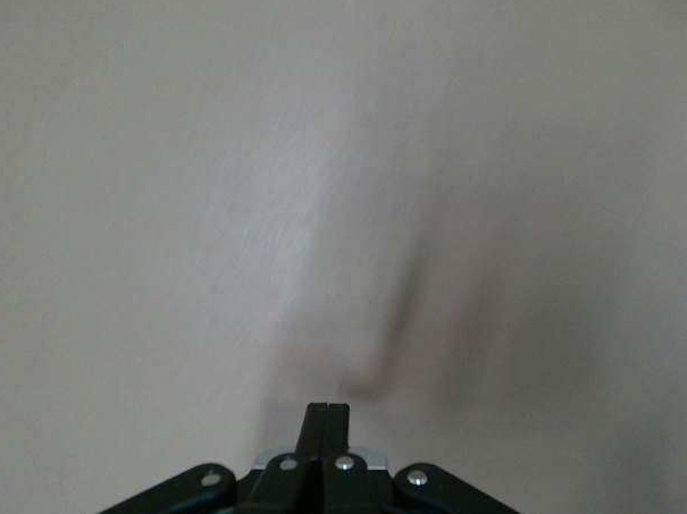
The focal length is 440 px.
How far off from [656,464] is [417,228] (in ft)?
0.45

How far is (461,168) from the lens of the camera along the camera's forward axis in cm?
17.7

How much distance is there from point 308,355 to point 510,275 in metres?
0.09

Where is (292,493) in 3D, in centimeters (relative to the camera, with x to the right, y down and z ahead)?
(-1.2, 5.7, 10.4)

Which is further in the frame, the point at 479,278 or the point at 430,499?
the point at 479,278

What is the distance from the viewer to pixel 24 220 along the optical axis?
0.19 metres

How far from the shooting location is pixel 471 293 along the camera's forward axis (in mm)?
179

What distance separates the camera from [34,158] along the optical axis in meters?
0.19

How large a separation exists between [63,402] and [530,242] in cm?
21.2

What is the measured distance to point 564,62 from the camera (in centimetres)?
17.2

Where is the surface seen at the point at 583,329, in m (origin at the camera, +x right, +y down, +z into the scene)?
(0.098, 0.030, 0.176)

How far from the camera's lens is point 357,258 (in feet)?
0.60

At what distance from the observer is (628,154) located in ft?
0.56

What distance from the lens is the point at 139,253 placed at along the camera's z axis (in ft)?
0.62

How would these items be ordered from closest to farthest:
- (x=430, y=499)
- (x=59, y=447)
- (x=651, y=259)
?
(x=430, y=499) → (x=651, y=259) → (x=59, y=447)

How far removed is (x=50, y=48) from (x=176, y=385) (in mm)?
152

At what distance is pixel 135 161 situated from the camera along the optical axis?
18.7 centimetres

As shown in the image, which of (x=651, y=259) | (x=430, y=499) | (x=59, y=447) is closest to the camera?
(x=430, y=499)

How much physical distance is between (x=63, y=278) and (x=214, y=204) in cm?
7.4

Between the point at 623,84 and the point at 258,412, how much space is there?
0.20 metres

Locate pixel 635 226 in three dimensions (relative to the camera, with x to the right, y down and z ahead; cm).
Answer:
(11.7, -1.2, 17.2)

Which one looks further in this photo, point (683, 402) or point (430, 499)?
point (683, 402)
